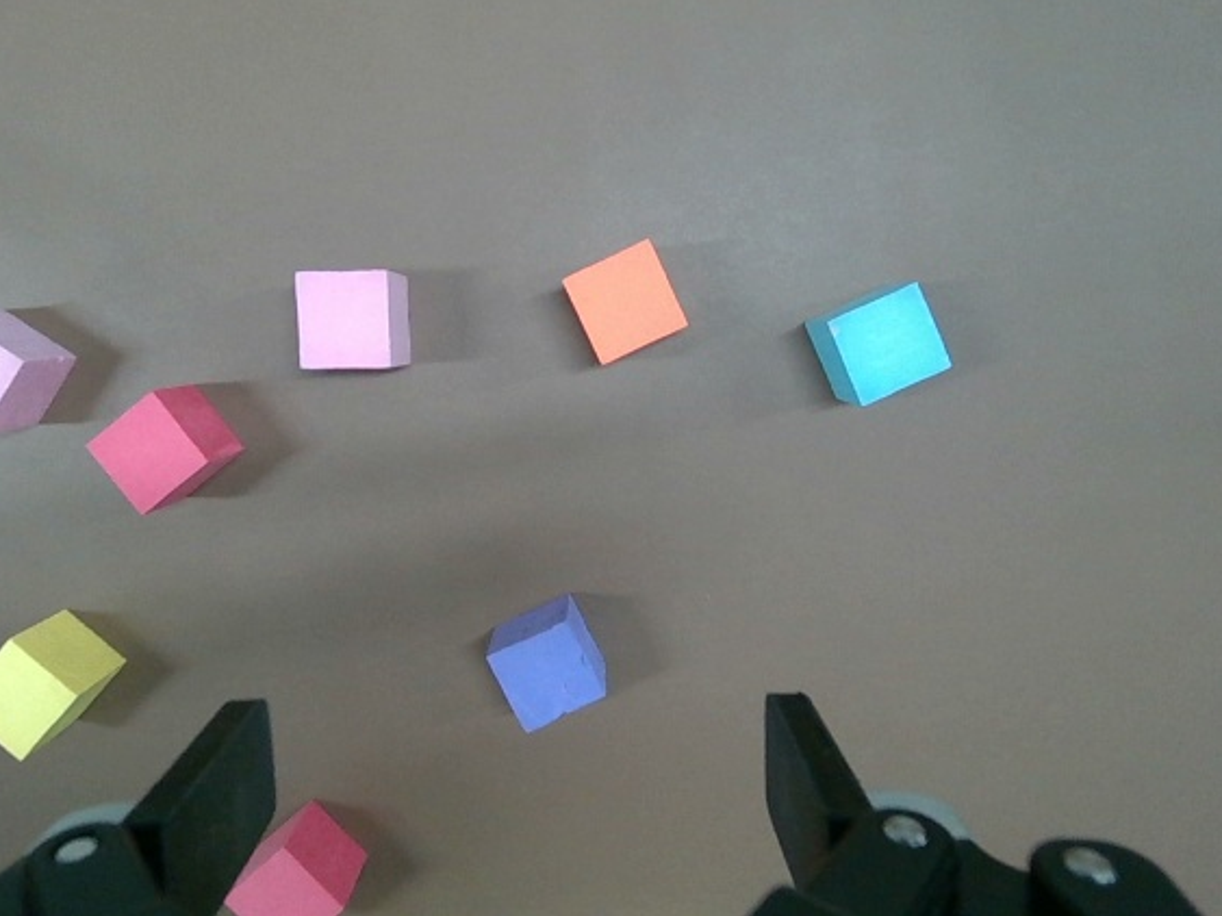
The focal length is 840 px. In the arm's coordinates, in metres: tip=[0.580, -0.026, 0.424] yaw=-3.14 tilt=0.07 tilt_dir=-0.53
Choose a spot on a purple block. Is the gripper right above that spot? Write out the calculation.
Purple block: at (543, 652)
Spot straight below the gripper: (591, 436)
Offset right in the image ≈ -0.029 m
Offset up in the image ≈ -0.133 m
Image right, in the arm's axes = (cos(yaw), sin(yaw)) = (cos(-3.14), sin(-3.14)) = (-1.000, -0.002)
Image up, in the arm's axes = (-sin(yaw), cos(yaw)) = (0.002, -1.000)
Move = offset right * image right + offset up * image up = -0.029 * (-1.000, -0.002) + (-0.133) * (0.002, -1.000) = (0.029, 0.133) m
Goal = tip + move = (0.580, -0.026) + (0.029, 0.133) = (0.609, 0.107) m
Distance to move = sqrt(0.029^2 + 0.133^2) = 0.136 m
Lined up (within 0.02 m)? 0.136 >= 0.02, so no
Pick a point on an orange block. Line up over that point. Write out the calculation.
Orange block: at (626, 304)
Spot straight below the gripper: (591, 436)
Offset right in the image ≈ 0.025 m
Offset up in the image ≈ 0.089 m
Image right, in the arm's axes = (cos(yaw), sin(yaw)) = (cos(-3.14), sin(-3.14)) = (-1.000, -0.002)
Image up, in the arm's axes = (-sin(yaw), cos(yaw)) = (0.002, -1.000)
Move = offset right * image right + offset up * image up = 0.025 * (-1.000, -0.002) + 0.089 * (0.002, -1.000) = (-0.025, -0.089) m
Goal = tip + move = (0.580, -0.026) + (-0.025, -0.089) = (0.555, -0.115) m
Distance to move = sqrt((-0.025)^2 + (-0.089)^2) = 0.092 m
Lined up before the move (within 0.02 m)? 0.092 >= 0.02, so no
